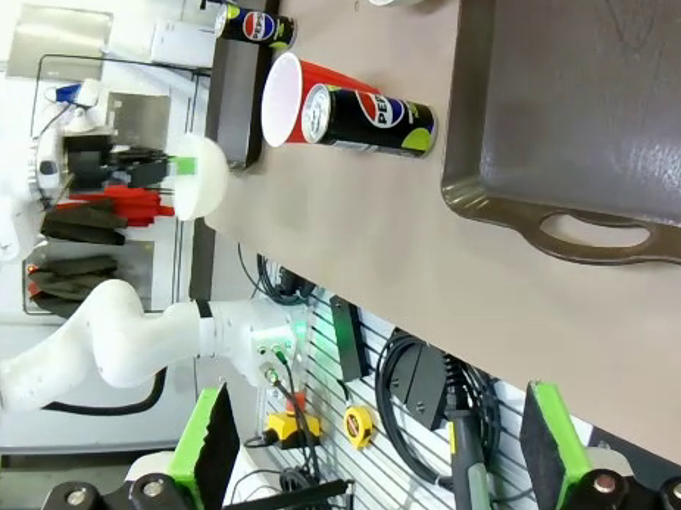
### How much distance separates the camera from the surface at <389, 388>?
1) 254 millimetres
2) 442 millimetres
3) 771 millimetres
3

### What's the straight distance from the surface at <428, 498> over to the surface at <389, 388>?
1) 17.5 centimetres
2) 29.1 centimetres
1

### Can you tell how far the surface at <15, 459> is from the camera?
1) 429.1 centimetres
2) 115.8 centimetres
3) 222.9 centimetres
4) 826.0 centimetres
1

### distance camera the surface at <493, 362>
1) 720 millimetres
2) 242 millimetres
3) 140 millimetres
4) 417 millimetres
4

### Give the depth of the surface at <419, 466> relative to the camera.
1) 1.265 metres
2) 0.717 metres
2

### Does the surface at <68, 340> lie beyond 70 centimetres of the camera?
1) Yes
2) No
1

